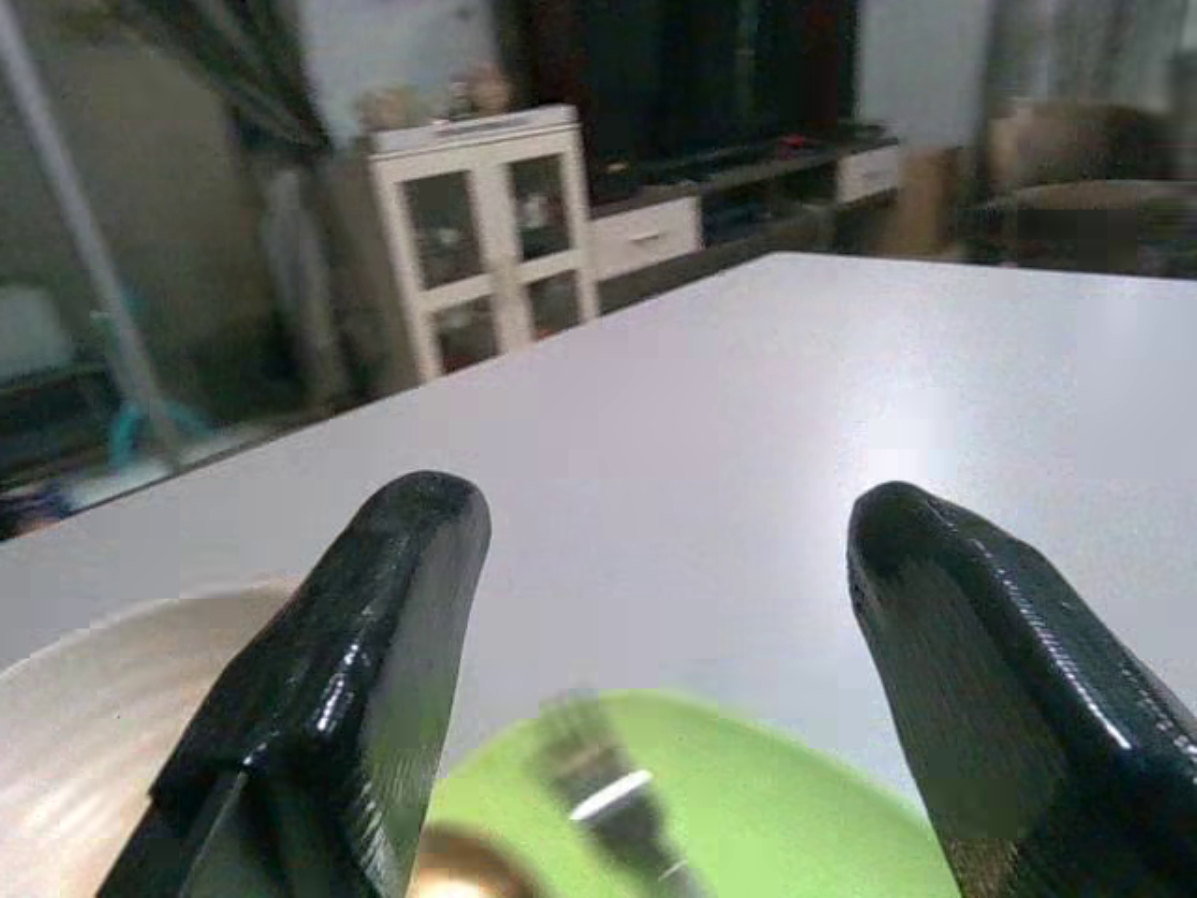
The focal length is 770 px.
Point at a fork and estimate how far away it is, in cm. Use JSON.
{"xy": [605, 794], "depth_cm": 24.9}
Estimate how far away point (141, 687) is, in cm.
31.0
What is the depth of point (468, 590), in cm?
10.0
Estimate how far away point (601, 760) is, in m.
0.263
